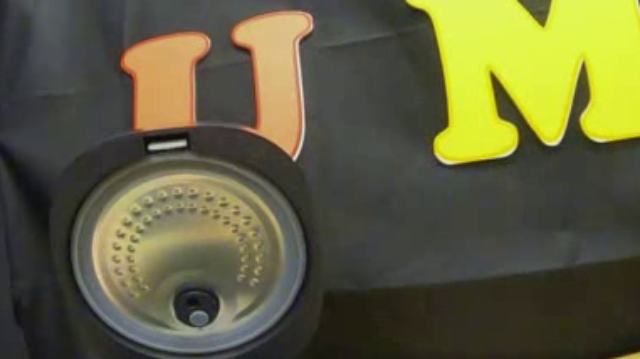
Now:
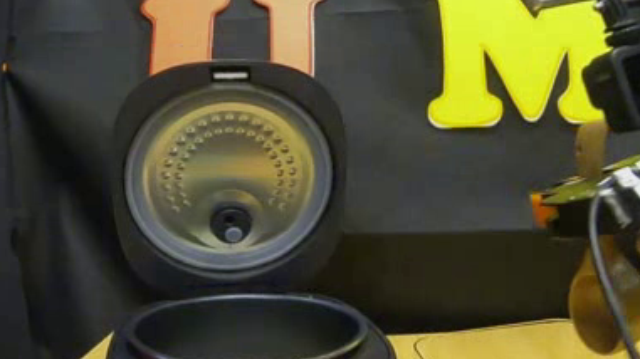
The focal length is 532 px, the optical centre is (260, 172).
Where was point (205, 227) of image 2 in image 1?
[169, 310]
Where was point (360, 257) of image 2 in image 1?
[374, 312]
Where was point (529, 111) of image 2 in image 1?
[549, 134]
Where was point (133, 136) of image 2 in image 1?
[73, 220]
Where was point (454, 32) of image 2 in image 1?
[453, 54]
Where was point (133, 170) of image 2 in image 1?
[80, 256]
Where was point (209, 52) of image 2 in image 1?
[190, 106]
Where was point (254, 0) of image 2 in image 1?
[235, 43]
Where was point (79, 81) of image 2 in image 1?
[65, 146]
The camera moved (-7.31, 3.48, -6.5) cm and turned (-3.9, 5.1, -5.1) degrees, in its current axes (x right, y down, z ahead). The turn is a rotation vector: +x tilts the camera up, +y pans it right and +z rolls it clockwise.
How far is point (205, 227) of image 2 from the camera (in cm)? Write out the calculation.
In image 1: (169, 310)
Lens distortion: too large to triangulate
Depth by eye ≈ 49.5 cm
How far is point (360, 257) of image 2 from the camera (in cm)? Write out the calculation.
In image 1: (374, 312)
Lens distortion: too large to triangulate
Depth by eye ≈ 77.0 cm
